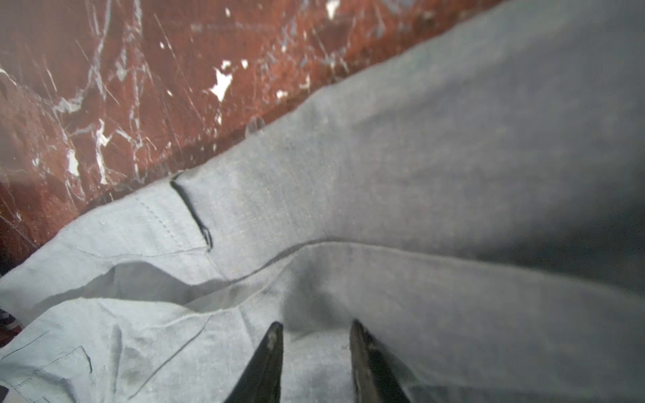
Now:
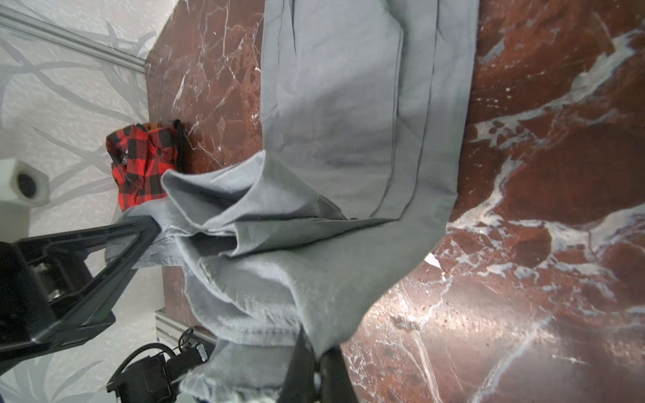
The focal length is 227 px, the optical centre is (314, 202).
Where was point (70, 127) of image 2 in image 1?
out of view
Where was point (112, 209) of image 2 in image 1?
out of view
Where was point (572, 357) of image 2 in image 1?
out of view
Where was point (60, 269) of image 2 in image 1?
out of view
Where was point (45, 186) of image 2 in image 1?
out of view
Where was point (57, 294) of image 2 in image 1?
out of view
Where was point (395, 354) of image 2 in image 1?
out of view
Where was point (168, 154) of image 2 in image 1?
out of view
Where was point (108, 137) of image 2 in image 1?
out of view
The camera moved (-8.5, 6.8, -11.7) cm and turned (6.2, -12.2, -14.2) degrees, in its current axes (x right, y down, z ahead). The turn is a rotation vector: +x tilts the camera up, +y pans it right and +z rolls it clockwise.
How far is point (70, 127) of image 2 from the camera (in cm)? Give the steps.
In image 1: out of view, so can't triangulate
Depth by eye: about 60.5 cm
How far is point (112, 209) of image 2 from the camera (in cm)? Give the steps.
In image 1: out of view, so can't triangulate
Depth by eye: about 65.1 cm
